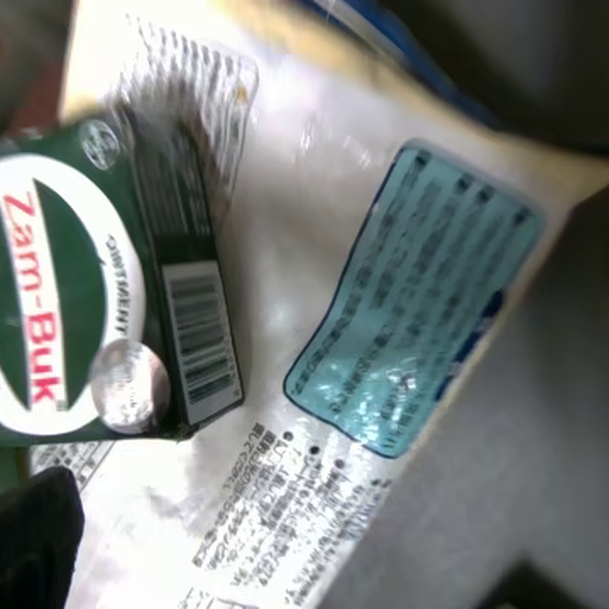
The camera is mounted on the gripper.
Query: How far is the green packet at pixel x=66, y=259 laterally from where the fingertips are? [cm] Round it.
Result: 5 cm to the left
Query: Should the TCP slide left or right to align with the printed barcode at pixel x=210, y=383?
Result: left
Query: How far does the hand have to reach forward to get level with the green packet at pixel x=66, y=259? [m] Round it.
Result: 0.03 m
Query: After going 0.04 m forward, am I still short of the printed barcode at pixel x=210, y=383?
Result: no
